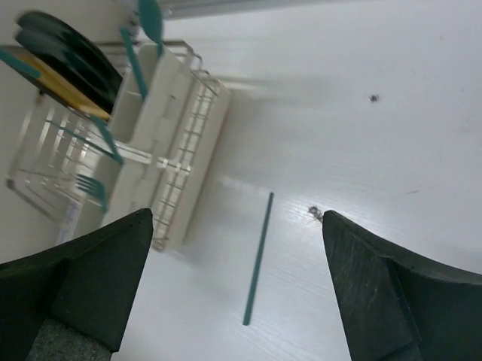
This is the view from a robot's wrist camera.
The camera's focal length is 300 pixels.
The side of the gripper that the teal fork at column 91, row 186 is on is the left.
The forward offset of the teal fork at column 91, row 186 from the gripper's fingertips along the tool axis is 10.8 centimeters.
